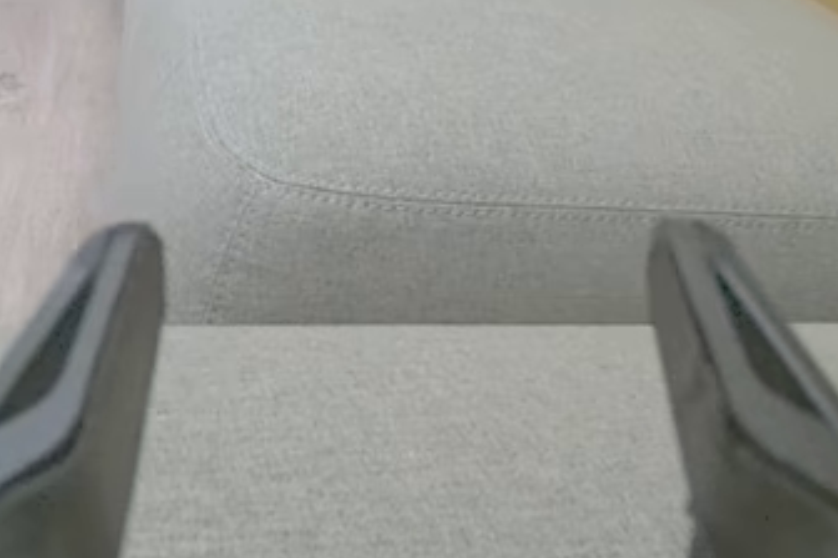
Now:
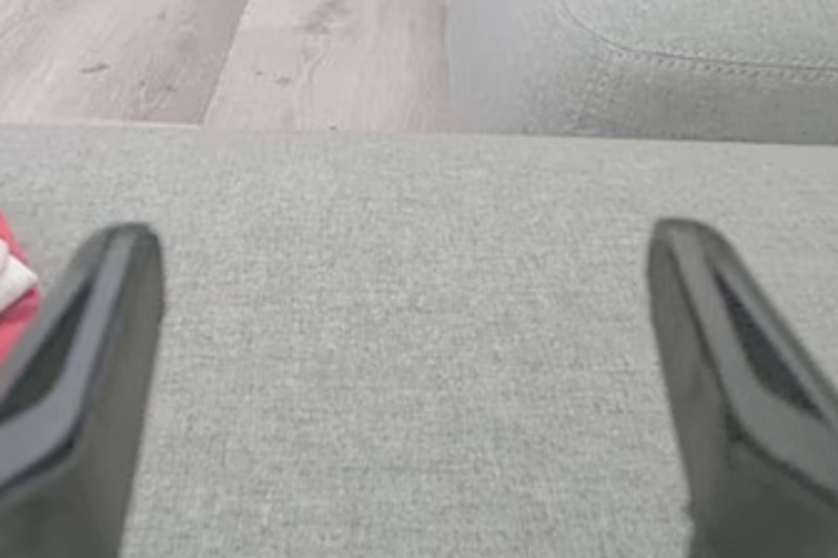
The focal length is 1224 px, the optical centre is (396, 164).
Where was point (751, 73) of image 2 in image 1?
[415, 210]
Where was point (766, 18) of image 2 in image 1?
[433, 145]
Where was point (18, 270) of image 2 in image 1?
out of view
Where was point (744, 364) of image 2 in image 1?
on the gripper
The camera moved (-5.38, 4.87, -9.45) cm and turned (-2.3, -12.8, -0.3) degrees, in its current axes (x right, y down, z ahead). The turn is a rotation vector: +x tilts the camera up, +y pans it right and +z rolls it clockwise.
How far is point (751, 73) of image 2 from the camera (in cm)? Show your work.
Same point in image 1: (415, 210)
Lens distortion: small
Corrected for the turn = (415, 210) rotated by (2.3, 12.8, 0.3) degrees = (694, 162)
Parallax in y = 162 - 73 = 89 px
Pixels from centre = 162 - 164 = -2 px
Depth = (focal length * move down - pixels from centre * move ahead) / parallax = (1224 * 4.87 - (-2) * (-9.45)) / 89 = (5960.88 - 18.9) / 89 = 5941.98 / 89 = 66.8 cm
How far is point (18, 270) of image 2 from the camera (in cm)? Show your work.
Same point in image 1: out of view, so can't triangulate
Depth by eye ~ 30.1 cm
